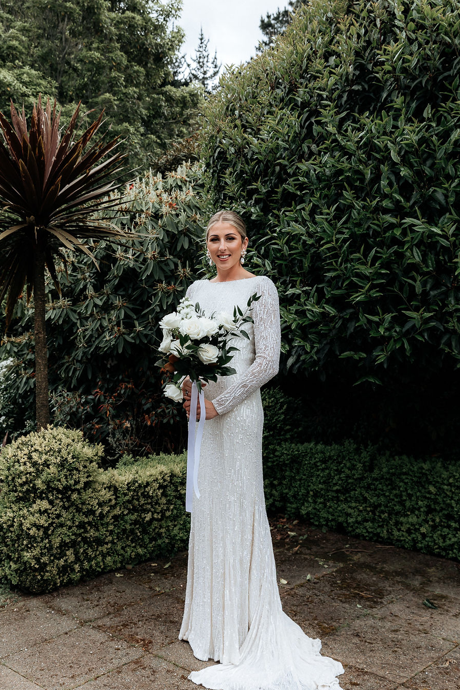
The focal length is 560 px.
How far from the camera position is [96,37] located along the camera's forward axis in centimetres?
1652

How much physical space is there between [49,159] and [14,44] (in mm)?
11125

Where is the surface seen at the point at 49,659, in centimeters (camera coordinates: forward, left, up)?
(315, 101, -175)

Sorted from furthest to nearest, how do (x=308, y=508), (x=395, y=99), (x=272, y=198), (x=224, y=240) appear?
(x=308, y=508) → (x=272, y=198) → (x=395, y=99) → (x=224, y=240)

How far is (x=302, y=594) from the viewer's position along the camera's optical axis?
4.07m

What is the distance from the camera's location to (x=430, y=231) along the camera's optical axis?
364cm

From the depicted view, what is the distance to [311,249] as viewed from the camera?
4.28m

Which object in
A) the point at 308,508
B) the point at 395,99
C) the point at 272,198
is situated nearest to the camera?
the point at 395,99

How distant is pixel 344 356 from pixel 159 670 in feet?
7.52

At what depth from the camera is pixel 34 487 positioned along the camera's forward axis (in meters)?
4.06

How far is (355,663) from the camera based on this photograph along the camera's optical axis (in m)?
3.09

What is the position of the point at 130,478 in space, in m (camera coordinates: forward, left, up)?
(4.53, 0.80, -1.07)

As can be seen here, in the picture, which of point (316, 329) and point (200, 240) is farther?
point (200, 240)

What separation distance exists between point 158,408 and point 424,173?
395cm

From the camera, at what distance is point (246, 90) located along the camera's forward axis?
196 inches

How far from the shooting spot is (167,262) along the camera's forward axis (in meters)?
6.37

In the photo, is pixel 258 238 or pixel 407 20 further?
pixel 258 238

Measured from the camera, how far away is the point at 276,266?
4.73 meters

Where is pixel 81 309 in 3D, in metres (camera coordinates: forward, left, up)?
(6.71, 1.79, 0.42)

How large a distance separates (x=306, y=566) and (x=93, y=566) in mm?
1707

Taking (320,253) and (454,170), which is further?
(320,253)

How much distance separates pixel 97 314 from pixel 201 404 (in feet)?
12.6

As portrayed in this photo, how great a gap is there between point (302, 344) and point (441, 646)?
7.05 feet
